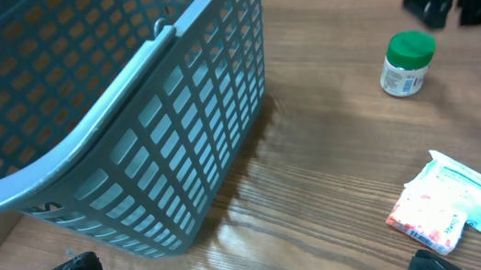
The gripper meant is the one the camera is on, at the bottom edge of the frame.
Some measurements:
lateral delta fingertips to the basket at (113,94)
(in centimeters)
The TCP must translate sideways to align with the basket, by 8.8 centimeters to the left.
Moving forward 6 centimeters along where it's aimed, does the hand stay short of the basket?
Yes.
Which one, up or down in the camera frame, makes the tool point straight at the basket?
In my own camera frame, to point at the basket I have to go up.
